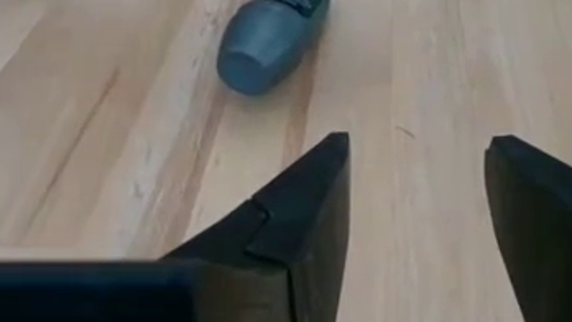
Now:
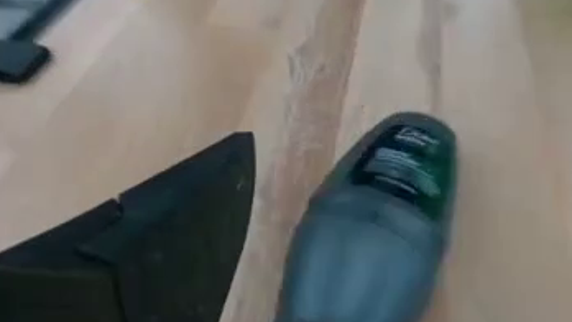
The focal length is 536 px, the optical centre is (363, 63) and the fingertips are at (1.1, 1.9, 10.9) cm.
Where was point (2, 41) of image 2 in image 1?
out of view
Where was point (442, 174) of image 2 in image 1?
[315, 1]
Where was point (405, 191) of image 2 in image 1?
[293, 5]
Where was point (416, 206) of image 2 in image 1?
[298, 11]
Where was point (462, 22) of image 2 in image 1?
out of view
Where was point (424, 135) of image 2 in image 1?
out of view
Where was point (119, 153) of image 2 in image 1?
[115, 11]
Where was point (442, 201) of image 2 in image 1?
[312, 10]
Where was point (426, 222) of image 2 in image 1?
[302, 18]
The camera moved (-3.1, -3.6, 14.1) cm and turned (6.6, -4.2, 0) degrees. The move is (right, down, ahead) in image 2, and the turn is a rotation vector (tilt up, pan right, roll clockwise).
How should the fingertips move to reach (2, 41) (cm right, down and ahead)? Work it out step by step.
Same point in image 1: out of view, so can't triangulate
Estimated depth: about 28.0 cm
Right of the camera: about -19.1 cm
Down from the camera: about -1.2 cm
From the fingertips = (right, down, depth) - fingertips = (-19.1, -1.2, 28.0) - (1.1, 1.9, 10.9) = (-20.2, -3.1, 17.1) cm
If I closed now, would that point be between the fingertips? no
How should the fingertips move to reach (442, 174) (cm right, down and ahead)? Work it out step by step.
Same point in image 1: (315, 1)
Lens distortion: small
With the camera's turn undone = (315, 1) rotated by (-6.6, 4.2, 0) degrees = (355, 63)
Shift in y = 63 - 174 = -111 px
Pixels from centre = 63 - 63 = 0 px
Depth = (focal length * move down - pixels from centre * move ahead) / shift = (536 * (-3.6) - 0 * 14.1) / (-111) = (-1929.6 - 0) / (-111) = -1929.6 / (-111) = 17.4 cm
Right of the camera = (x - centre x) * depth / focal length = (442 - 363) * 17.4 / 536 = 2.6 cm
Down from the camera = (y - centre y) * depth / focal length = (174 - 63) * 17.4 / 536 = 3.6 cm
From the fingertips = (right, down, depth) - fingertips = (2.6, 3.6, 17.4) - (1.1, 1.9, 10.9) = (1.5, 1.7, 6.5) cm
If I closed now, would that point be between the fingertips? no
